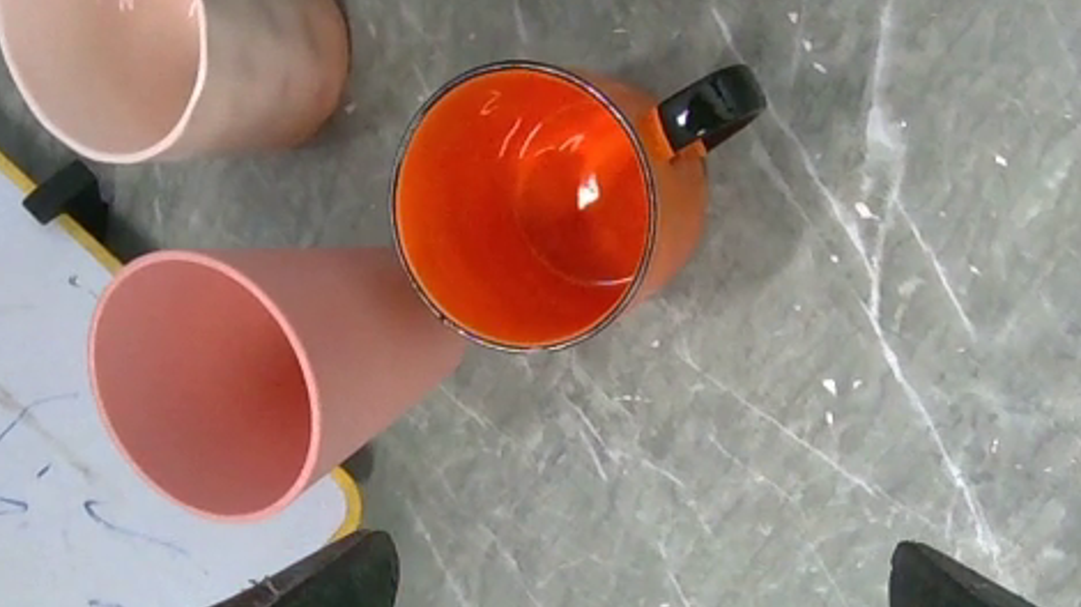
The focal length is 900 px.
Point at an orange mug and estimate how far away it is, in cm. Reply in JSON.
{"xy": [548, 185], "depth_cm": 35.0}
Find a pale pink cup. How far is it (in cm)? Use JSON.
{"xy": [166, 31], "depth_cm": 35.3}
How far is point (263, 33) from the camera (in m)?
0.31
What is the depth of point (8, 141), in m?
0.43
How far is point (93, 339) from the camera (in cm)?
28.5
